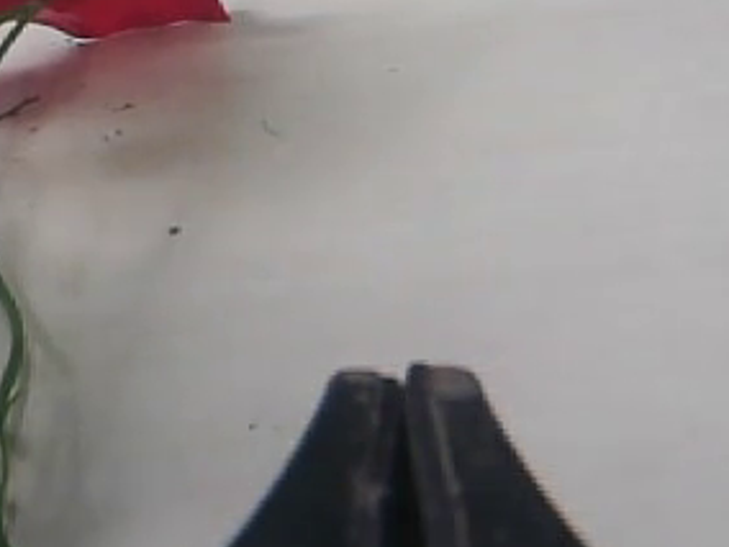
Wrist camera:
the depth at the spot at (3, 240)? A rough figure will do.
Its depth is about 0.43 meters.

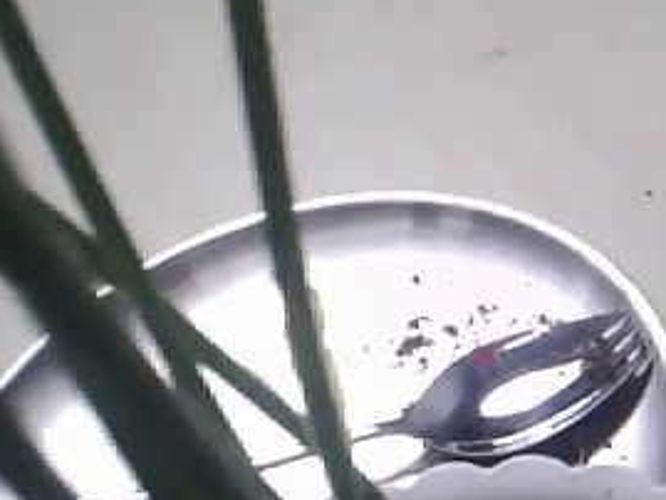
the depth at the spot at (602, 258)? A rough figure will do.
Its depth is about 0.34 meters.

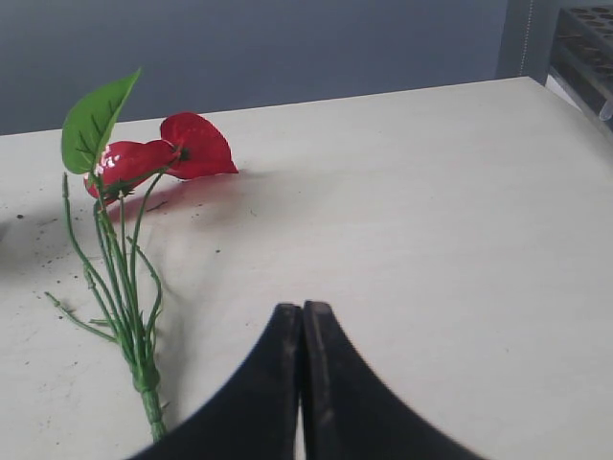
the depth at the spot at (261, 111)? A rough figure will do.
Its depth is about 0.67 meters.

